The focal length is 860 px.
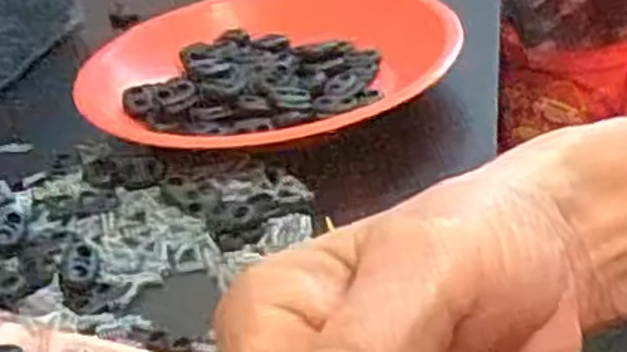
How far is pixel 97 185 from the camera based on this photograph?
1.263 feet

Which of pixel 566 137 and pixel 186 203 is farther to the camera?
pixel 186 203

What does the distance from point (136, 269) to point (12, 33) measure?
247 millimetres

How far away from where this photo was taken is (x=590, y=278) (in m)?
0.224

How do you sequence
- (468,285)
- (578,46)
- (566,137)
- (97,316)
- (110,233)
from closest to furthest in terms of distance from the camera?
(468,285), (566,137), (97,316), (110,233), (578,46)

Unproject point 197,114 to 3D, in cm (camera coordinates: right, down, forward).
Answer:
(-5.6, -3.0, 41.4)

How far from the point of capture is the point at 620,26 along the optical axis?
4.408 ft

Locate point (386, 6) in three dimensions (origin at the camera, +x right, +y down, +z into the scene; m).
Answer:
(0.042, -0.097, 0.489)

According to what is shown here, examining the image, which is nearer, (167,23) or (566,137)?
(566,137)

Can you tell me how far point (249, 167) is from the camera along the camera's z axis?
15.08 inches

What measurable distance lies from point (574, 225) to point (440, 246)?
6.4 cm

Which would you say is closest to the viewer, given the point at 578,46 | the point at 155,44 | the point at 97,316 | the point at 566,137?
the point at 566,137

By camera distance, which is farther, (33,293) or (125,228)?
(125,228)

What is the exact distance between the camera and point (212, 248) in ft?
1.119

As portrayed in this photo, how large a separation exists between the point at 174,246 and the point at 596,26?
115.2 centimetres

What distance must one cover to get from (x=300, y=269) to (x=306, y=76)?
0.254 m

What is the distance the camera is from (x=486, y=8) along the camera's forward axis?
59.8 centimetres

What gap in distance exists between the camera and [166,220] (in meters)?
0.358

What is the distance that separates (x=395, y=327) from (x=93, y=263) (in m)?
0.206

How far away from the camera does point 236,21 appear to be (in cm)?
50.7

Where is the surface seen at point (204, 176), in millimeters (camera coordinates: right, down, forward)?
(-48, 0, 380)

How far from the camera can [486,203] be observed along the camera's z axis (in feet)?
0.640

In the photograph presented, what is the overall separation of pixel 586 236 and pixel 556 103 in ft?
4.071
